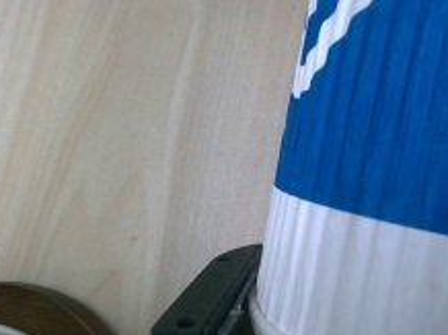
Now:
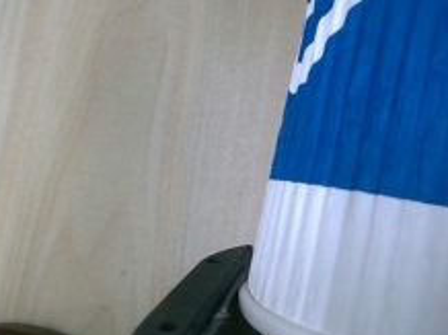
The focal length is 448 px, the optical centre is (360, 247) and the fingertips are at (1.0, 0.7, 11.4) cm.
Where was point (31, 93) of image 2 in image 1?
[55, 57]
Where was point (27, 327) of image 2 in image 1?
[33, 287]
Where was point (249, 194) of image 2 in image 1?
[265, 167]
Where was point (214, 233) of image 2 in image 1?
[228, 203]
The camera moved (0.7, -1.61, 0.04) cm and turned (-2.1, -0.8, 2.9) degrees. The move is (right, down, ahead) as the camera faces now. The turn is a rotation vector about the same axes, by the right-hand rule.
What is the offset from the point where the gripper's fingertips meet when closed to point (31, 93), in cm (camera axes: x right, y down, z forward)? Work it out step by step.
Same point in image 1: (55, 57)
Lens distortion: small
Without the rotation = (55, 57) rotated by (2.1, 0.8, -2.9) degrees = (50, 55)
Disparity in y = 55 - 93 = -38 px
Pixels from centre = 55 - 247 = -192 px
Depth = (focal length * move down - pixels from centre * move ahead) / disparity = (448 * (-1.61) - (-192) * 0.04) / (-38) = (-721.28 - (-7.68)) / (-38) = -713.6 / (-38) = 18.8 cm
Right of the camera: about -14.0 cm
Down from the camera: about -6.5 cm
From the fingertips = (right, down, depth) - fingertips = (-14.0, -6.5, 18.8) - (1.0, 0.7, 11.4) = (-15.0, -7.2, 7.4) cm
Between the fingers? no
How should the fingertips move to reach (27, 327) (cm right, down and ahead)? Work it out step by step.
Same point in image 1: (33, 287)
Lens distortion: small
Without the rotation = (33, 287) rotated by (2.1, 0.8, -2.9) degrees = (46, 286)
Disparity in y = 286 - 327 = -41 px
Pixels from centre = 286 - 247 = 39 px
Depth = (focal length * move down - pixels from centre * move ahead) / disparity = (448 * (-1.61) - 39 * 0.04) / (-41) = (-721.28 - 1.56) / (-41) = -722.84 / (-41) = 17.6 cm
Right of the camera = (x - centre x) * depth / focal length = (27 - 360) * 17.6 / 448 = -13.1 cm
Down from the camera = (y - centre y) * depth / focal length = (327 - 247) * 17.6 / 448 = 3.1 cm
From the fingertips = (right, down, depth) - fingertips = (-13.1, 3.1, 17.6) - (1.0, 0.7, 11.4) = (-14.1, 2.4, 6.2) cm
Between the fingers? no
